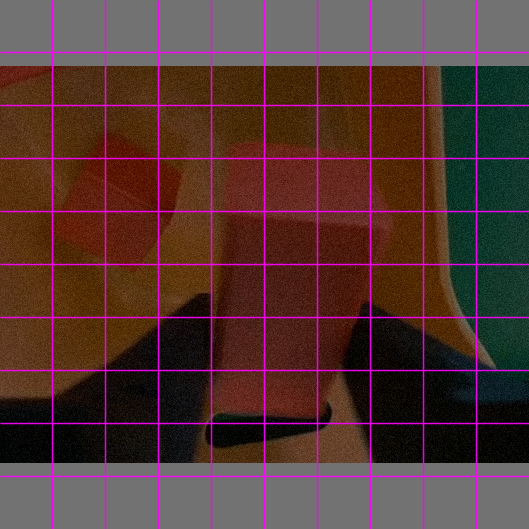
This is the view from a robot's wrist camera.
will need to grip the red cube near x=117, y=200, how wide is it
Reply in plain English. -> It measures about 0.032 m.
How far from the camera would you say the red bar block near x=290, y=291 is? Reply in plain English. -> Around 0.080 m.
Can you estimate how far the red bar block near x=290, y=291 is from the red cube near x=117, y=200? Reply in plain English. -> I get 0.078 m.
